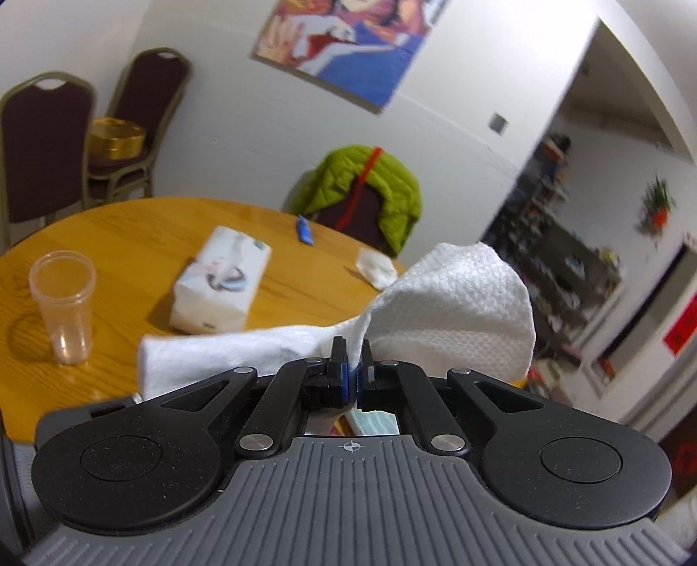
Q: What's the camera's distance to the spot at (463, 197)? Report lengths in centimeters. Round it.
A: 187 centimetres.
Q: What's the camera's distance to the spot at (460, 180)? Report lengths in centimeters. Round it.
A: 182 centimetres.
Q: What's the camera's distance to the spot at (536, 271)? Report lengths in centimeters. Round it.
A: 319 centimetres.
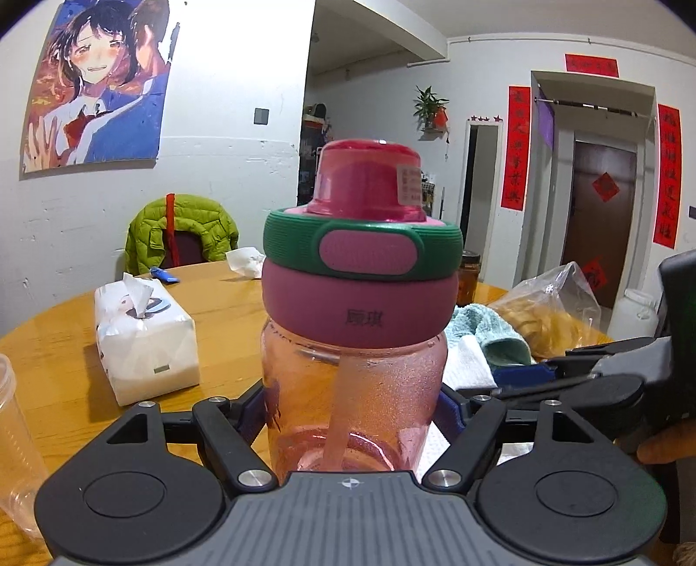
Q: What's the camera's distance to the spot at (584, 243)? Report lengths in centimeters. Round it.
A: 296 centimetres.
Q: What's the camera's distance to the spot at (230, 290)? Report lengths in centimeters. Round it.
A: 58 centimetres.
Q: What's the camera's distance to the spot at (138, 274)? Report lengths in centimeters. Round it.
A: 133 centimetres.
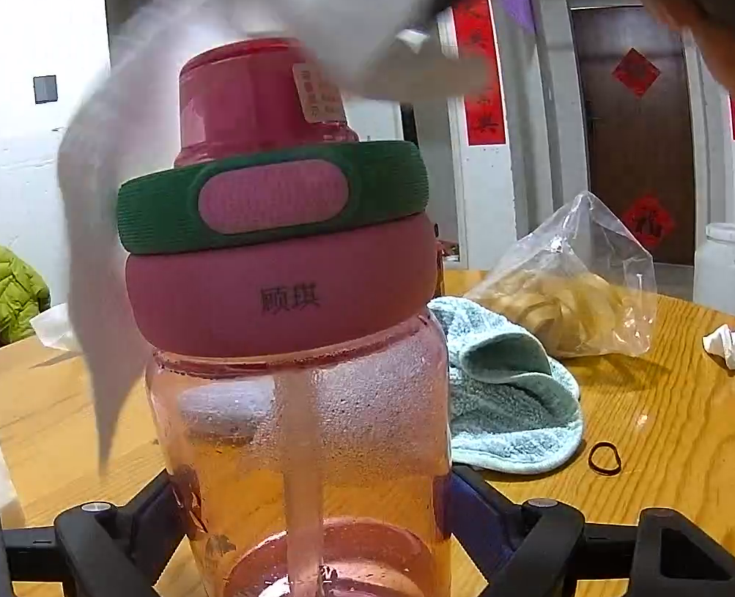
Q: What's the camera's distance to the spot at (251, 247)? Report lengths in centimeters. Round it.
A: 9 centimetres.
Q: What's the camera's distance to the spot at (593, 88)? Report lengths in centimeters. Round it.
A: 339 centimetres.
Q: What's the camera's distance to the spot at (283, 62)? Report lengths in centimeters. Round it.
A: 9 centimetres.
